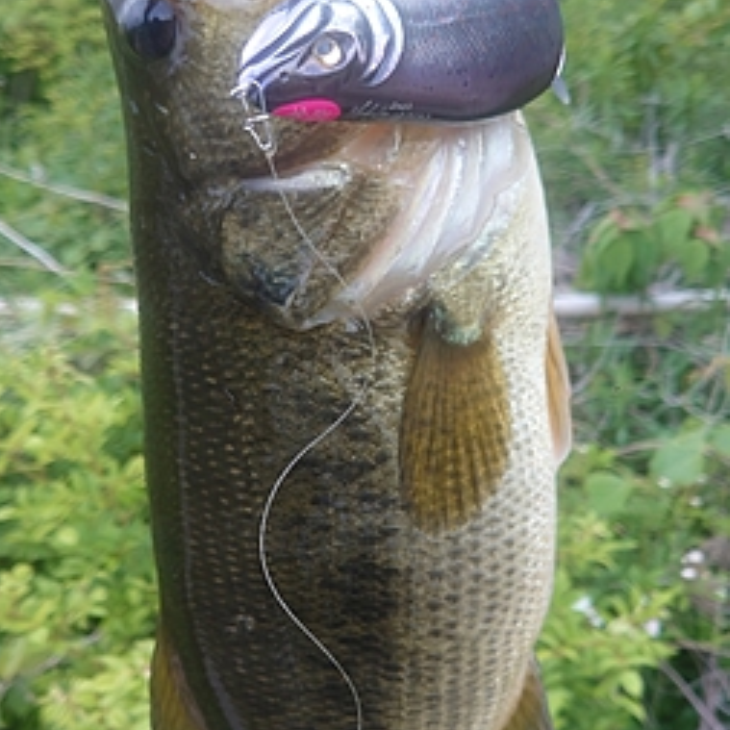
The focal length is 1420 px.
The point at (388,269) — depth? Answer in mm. 404 mm
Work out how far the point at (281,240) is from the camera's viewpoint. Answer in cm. 39.7 cm
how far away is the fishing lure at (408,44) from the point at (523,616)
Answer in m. 0.202 m
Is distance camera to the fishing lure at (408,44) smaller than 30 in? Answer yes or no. Yes
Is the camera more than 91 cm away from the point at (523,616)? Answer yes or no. No
